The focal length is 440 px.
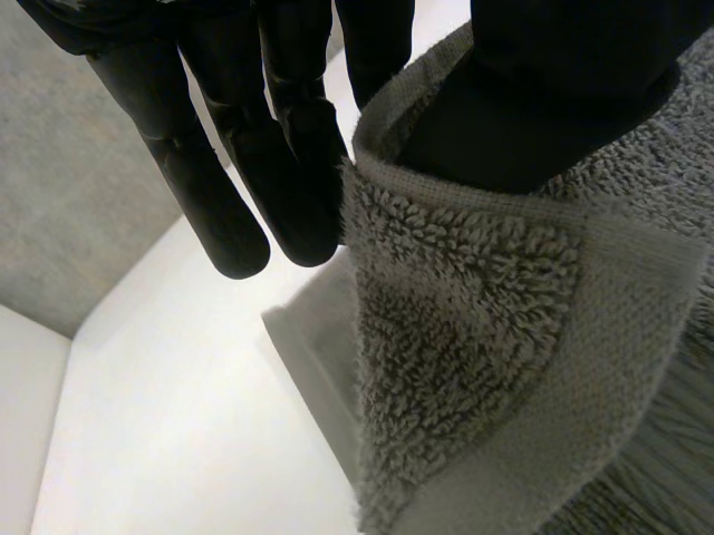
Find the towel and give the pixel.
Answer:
(469, 369)

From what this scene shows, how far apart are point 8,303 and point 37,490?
1.022 feet

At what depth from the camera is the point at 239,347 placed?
0.319 meters

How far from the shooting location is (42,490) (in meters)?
0.375

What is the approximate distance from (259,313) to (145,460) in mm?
129

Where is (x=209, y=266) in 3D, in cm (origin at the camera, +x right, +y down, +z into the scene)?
(-15.3, -0.4, 45.1)

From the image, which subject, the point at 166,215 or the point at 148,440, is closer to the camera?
the point at 148,440

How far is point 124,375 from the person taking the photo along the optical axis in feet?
1.370

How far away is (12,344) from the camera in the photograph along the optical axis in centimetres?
51.9

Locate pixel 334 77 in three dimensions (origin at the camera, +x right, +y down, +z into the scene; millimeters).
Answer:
(-32, -258, 581)

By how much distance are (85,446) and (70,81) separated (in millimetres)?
420

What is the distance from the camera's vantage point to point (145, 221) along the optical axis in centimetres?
61.3

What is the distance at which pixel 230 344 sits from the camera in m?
0.329

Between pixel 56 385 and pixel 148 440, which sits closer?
pixel 148 440

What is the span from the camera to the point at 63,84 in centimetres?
51.7

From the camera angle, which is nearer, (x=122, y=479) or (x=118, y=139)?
(x=122, y=479)

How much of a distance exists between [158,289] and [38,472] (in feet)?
0.668

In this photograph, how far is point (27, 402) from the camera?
45.8cm
